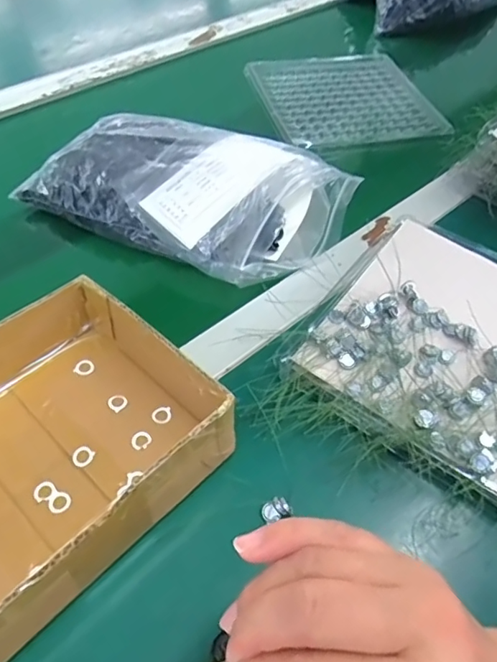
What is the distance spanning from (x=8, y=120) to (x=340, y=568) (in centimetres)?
62.1

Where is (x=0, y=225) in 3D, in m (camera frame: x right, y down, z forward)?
(-0.245, -0.105, 0.520)

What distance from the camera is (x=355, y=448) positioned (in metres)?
0.348

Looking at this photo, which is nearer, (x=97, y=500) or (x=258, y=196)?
(x=97, y=500)

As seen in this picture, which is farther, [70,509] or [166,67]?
[166,67]

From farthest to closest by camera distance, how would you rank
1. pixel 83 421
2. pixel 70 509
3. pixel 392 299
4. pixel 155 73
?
pixel 155 73 → pixel 392 299 → pixel 83 421 → pixel 70 509

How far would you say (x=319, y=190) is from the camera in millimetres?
513

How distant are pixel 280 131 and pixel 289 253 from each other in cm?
21.4

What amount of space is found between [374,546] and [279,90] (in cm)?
63.7

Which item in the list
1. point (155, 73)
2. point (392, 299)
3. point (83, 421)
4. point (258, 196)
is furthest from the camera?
point (155, 73)

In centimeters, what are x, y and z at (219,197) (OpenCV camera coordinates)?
(-2.6, -12.0, 47.2)

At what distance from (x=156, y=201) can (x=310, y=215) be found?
0.148m

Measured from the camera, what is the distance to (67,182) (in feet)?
1.599

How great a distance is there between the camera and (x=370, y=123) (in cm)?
65.1

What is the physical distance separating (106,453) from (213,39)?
2.209ft

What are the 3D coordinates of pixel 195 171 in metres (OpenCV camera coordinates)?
(-0.049, -0.147, 0.483)

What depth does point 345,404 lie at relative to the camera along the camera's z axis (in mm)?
360

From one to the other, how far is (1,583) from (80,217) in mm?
314

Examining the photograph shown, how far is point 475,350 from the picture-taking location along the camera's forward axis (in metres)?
0.385

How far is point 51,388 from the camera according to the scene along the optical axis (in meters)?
0.373

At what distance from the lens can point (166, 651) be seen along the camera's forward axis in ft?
0.930

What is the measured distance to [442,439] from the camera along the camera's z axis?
0.343m
